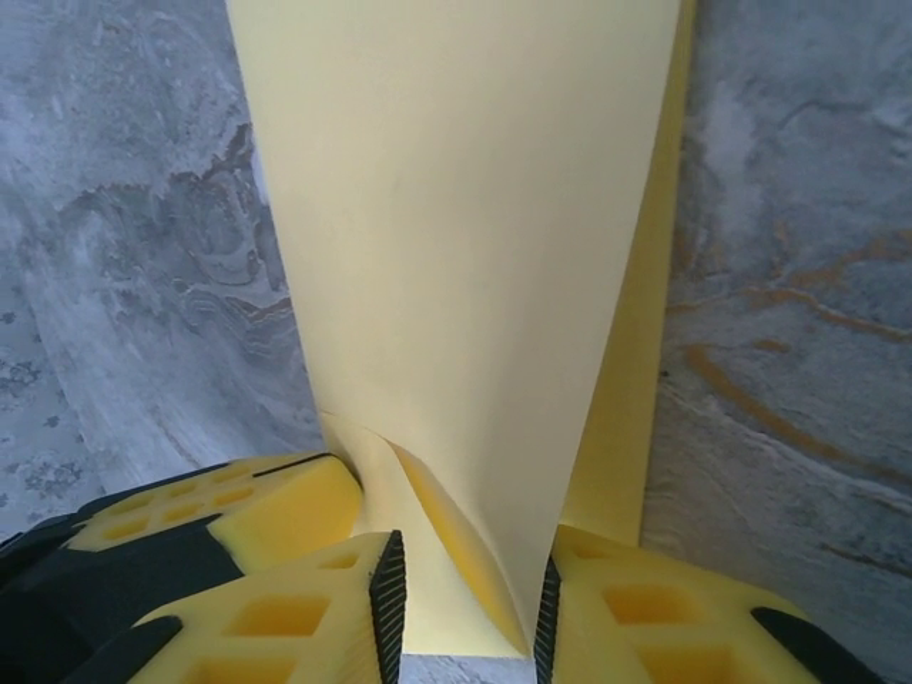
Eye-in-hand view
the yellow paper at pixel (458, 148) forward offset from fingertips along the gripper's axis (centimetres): 2.5
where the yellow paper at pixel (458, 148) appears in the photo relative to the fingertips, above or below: above
